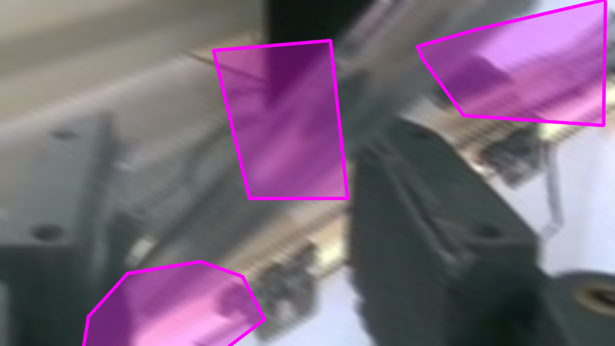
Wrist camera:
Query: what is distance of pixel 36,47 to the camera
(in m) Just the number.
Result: 1.41
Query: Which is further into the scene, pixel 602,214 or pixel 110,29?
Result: pixel 110,29
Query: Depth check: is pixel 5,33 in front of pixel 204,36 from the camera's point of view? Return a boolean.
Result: true
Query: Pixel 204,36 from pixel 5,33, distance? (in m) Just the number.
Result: 0.50
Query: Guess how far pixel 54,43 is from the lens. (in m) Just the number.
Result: 1.44
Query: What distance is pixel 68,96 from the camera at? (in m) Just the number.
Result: 1.51
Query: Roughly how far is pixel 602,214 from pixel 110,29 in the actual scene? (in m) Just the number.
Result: 1.37
